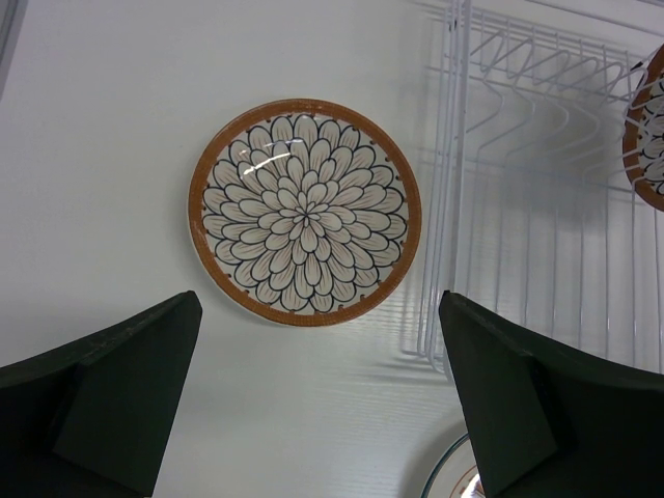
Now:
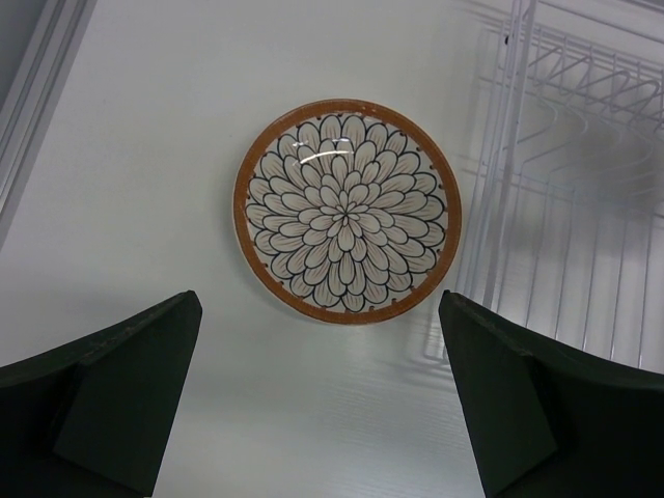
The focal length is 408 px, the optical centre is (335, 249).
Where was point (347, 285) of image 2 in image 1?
[314, 286]
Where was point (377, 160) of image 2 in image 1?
[332, 157]
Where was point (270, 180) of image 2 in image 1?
[225, 188]
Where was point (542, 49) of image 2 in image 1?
[485, 33]
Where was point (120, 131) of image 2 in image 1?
[64, 151]
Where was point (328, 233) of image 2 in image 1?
[290, 236]
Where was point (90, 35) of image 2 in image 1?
[20, 54]
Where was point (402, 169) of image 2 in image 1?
[358, 164]
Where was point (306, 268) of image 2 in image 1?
[271, 273]
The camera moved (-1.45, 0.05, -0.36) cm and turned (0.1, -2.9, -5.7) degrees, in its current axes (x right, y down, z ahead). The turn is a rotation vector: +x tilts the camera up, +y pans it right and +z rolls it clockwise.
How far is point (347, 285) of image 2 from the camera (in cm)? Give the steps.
In image 1: (314, 286)
Lens distortion: small
Without the rotation = (314, 286) rotated by (-0.1, 2.9, 5.7) degrees = (331, 285)
Parallax in x = 331 - 347 = -16 px
Pixels from centre = 331 - 335 = -4 px
Depth = (focal length * move right - pixels from centre * move ahead) / parallax = (408 * (-1.45) - (-4) * (-0.36)) / (-16) = (-591.6 - 1.44) / (-16) = -593.04 / (-16) = 37.1 cm
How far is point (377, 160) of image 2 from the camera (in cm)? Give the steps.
In image 1: (332, 157)
Lens distortion: small
Without the rotation = (332, 157) rotated by (-0.1, 2.9, 5.7) degrees = (362, 159)
Parallax in x = 362 - 377 = -15 px
Pixels from centre = 362 - 335 = 27 px
Depth = (focal length * move right - pixels from centre * move ahead) / parallax = (408 * (-1.45) - 27 * (-0.36)) / (-15) = (-591.6 - (-9.72)) / (-15) = -581.88 / (-15) = 38.8 cm
